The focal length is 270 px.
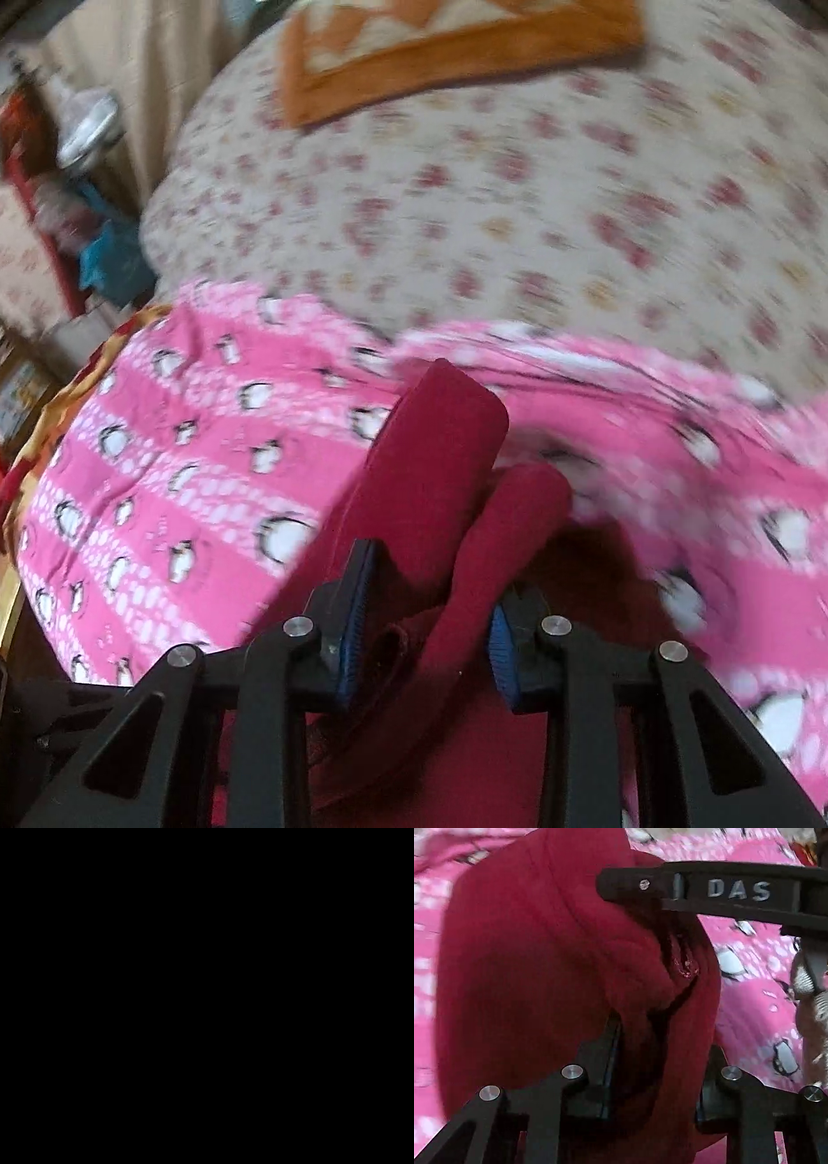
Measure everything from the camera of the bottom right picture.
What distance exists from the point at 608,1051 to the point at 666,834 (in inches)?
16.03

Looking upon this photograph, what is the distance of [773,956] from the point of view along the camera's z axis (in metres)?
0.34

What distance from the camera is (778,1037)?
26.9cm

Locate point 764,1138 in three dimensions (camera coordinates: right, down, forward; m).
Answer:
(0.034, 0.038, 0.056)

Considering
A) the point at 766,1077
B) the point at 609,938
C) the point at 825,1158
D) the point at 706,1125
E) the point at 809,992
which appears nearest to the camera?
the point at 825,1158

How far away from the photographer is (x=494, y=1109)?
0.07 m

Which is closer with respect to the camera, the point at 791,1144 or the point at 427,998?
the point at 791,1144

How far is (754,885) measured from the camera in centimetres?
6.5

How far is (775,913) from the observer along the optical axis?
2.51 inches

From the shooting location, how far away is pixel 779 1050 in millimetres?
260

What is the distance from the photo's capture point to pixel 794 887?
5.8 cm

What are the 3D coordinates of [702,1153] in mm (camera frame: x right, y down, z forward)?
(60, 127, 185)

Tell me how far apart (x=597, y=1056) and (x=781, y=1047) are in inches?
9.91

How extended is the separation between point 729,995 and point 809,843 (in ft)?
2.01

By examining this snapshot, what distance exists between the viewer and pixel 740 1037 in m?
0.26

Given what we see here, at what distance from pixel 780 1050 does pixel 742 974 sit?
0.10 m

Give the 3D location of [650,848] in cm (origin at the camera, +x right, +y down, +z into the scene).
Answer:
(4.0, -21.7, 36.0)

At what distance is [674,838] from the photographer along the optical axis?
15.01 inches

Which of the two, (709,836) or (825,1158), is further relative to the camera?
(709,836)

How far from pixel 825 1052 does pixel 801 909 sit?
0.07m

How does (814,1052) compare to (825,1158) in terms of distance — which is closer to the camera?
(825,1158)

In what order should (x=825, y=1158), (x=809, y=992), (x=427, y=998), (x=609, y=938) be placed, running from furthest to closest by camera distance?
1. (x=427, y=998)
2. (x=609, y=938)
3. (x=809, y=992)
4. (x=825, y=1158)

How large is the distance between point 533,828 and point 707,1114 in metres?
0.33
